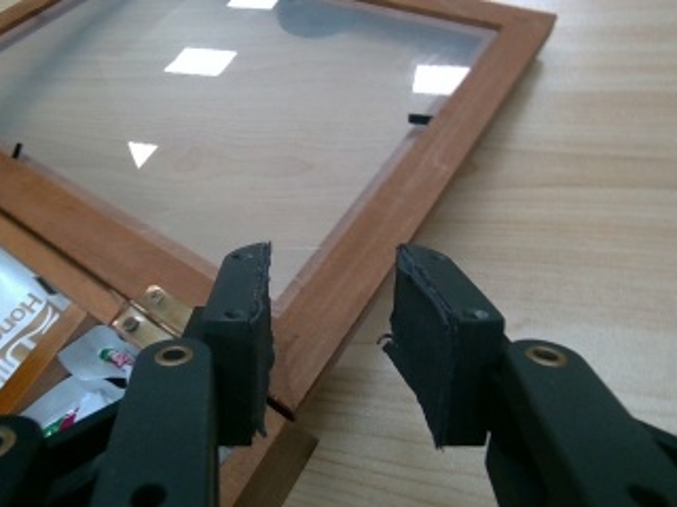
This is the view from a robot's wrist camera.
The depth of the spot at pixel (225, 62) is 9.3 inches.
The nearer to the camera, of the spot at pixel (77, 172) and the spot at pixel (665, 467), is the spot at pixel (665, 467).
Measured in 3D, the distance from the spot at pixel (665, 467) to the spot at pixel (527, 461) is 0.7 inches.
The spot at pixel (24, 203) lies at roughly 5.8 inches from the camera.
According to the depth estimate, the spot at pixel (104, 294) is 4.9 inches from the camera.
